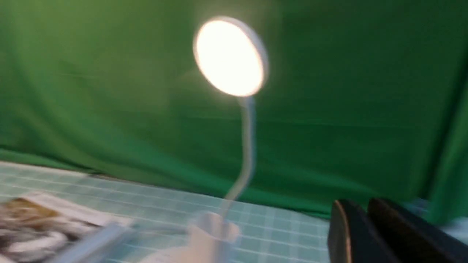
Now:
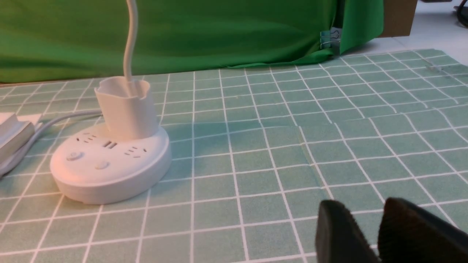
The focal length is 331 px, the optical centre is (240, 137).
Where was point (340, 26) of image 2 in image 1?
[428, 198]
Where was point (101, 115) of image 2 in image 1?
[181, 234]
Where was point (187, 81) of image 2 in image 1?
[263, 216]
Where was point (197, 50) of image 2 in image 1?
[279, 189]
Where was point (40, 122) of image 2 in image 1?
[130, 226]
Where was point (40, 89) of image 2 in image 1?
[137, 191]
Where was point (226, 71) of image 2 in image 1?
[300, 216]
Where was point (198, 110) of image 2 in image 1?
[267, 252]
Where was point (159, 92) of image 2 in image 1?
[236, 221]
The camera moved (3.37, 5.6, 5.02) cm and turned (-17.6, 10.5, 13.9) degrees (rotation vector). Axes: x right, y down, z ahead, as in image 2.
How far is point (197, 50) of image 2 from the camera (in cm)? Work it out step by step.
In image 1: (279, 189)
Lens distortion: small
Corrected for the turn = (279, 189) rotated by (17.6, -10.5, -13.9) degrees = (217, 84)
Parallax in y = 84 - 50 = 34 px
Pixels from centre = 84 - 137 = -53 px
Depth = (focal length · move down - pixels from centre · move ahead) / parallax = (331 · 5.6 - (-53) · 5.02) / 34 = (1853.6 - (-266.06)) / 34 = 2119.66 / 34 = 62.3 cm
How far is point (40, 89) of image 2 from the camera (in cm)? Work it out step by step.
In image 1: (137, 191)
Lens distortion: small
Corrected for the turn = (137, 191) rotated by (17.6, -10.5, -13.9) degrees = (73, 122)
Parallax in x = 73 - 40 = 33 px
Pixels from centre = 73 - 240 = -167 px
Depth = (focal length · move right - pixels from centre · move ahead) / parallax = (331 · 3.37 - (-167) · 5.02) / 33 = (1115.47 - (-838.34)) / 33 = 1953.81 / 33 = 59.2 cm
